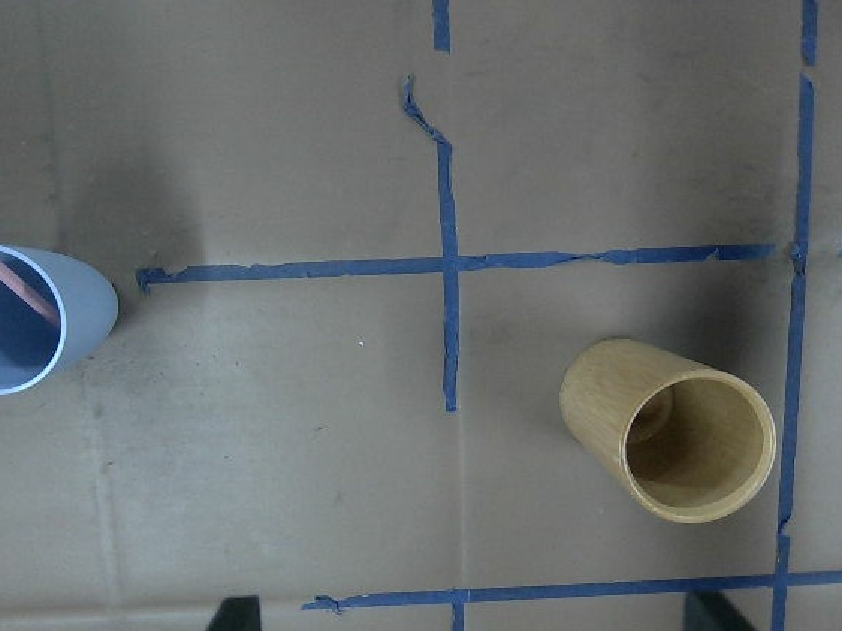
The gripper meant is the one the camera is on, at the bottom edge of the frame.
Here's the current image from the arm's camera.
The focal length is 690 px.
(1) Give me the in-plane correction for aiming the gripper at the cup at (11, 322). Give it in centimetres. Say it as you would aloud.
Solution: Left: twenty-six centimetres, up: six centimetres
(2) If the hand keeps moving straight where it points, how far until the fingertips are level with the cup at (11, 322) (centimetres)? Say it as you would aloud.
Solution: Twenty-seven centimetres
